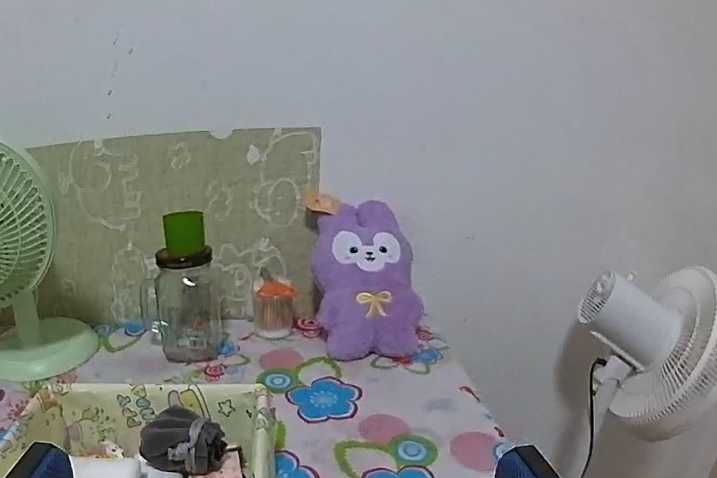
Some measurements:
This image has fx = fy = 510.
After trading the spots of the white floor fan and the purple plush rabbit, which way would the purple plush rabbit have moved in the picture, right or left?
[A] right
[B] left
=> [A]
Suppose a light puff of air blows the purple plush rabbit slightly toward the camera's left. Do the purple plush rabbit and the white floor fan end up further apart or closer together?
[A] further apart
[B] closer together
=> [A]
